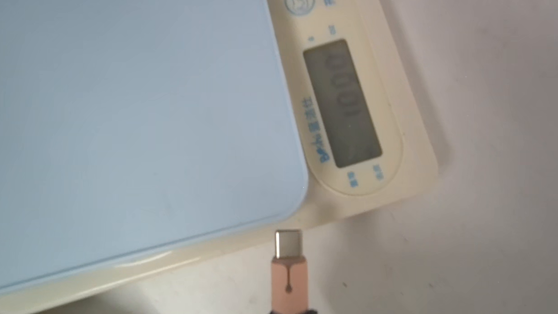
To grasp the dark display, the gripper must open about 2.1 cm.
Tip to tip, the dark display measures about 5.4 cm.
The camera sees the dark display at a depth of 13.9 cm.
